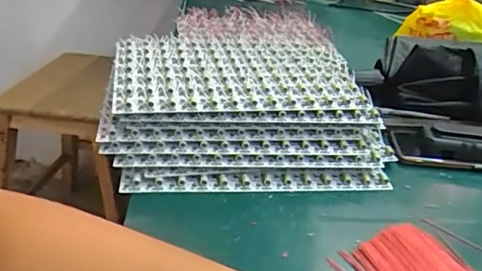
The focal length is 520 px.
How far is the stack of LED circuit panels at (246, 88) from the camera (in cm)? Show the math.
Opposite edges: (98, 122), (383, 122)
Real size ~ 37.0 cm
Apparent size = 383 - 98 = 285 px
Depth = focal length * real size / apparent size = 520 * 37.0 / 285 = 67.5 cm
